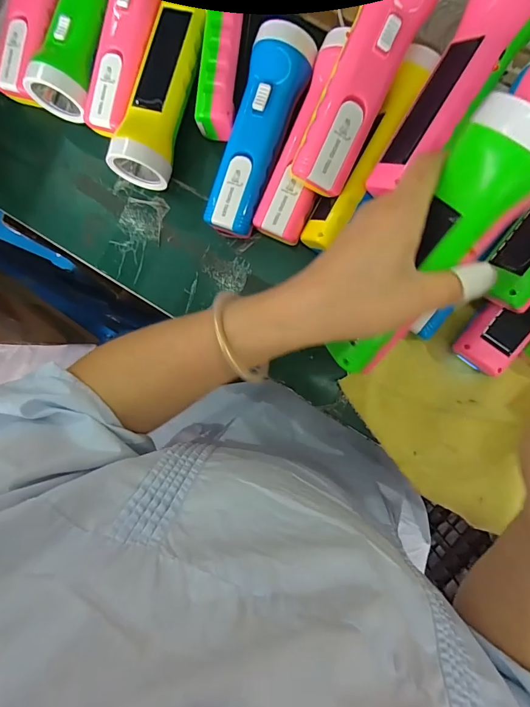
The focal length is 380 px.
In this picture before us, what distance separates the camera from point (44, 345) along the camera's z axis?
0.43 m

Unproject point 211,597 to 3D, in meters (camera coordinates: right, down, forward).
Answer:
(-0.024, 0.108, 0.171)

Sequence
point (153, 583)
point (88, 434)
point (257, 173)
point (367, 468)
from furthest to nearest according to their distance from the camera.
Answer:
point (367, 468), point (257, 173), point (88, 434), point (153, 583)

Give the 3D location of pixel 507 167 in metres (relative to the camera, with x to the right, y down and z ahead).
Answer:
(0.118, -0.091, 0.188)

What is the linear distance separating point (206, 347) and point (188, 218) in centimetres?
17.9

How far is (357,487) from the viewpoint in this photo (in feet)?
1.26

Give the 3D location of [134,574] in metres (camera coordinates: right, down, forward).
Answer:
(-0.057, 0.096, 0.167)

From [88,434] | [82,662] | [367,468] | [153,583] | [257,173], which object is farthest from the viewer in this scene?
[367,468]

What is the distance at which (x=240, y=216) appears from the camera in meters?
0.33

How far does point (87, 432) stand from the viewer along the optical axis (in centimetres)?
23.8

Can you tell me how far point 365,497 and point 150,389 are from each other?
0.791 ft

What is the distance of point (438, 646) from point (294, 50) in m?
0.42

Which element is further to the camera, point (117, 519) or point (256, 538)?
point (256, 538)

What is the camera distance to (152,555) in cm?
17.7

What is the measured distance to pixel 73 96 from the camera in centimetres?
33.7

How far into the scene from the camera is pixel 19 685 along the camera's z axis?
0.403 feet

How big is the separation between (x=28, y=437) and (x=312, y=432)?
0.30 meters

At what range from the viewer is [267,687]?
0.13 meters

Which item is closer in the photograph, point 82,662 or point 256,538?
point 82,662

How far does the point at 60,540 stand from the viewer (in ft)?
0.55

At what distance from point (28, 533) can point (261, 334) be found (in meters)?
0.14

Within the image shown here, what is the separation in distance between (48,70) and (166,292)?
207 mm
